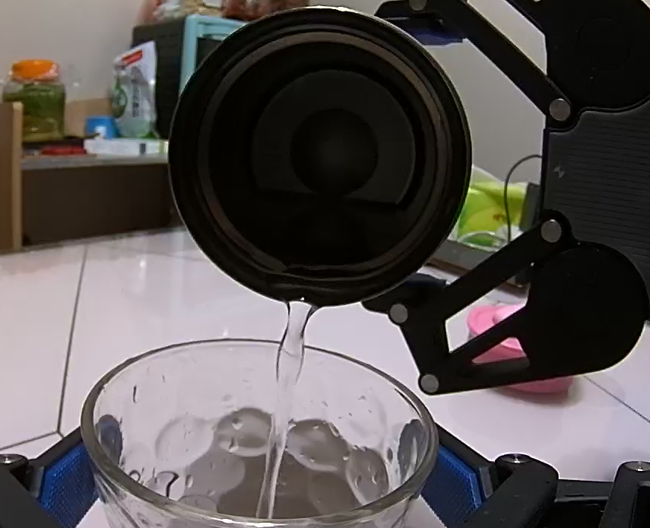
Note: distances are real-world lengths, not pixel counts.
The distance from the spot at pixel (x=550, y=462) to the spot at pixel (x=619, y=97) is 21 cm.
The distance from the spot at pixel (x=635, y=5) to the spot at pixel (x=586, y=144) is 5 cm.
The distance from the spot at pixel (x=249, y=370) to the spot at pixel (x=608, y=125) is 12 cm.
The distance from the camera to the spot at pixel (x=608, y=125) is 15 cm.
The depth at the spot at pixel (x=635, y=5) is 14 cm.
For the spot at pixel (x=619, y=97) versus the spot at pixel (x=550, y=462), the deeper object is the spot at pixel (x=550, y=462).
The depth at the spot at pixel (x=249, y=370) is 14 cm.
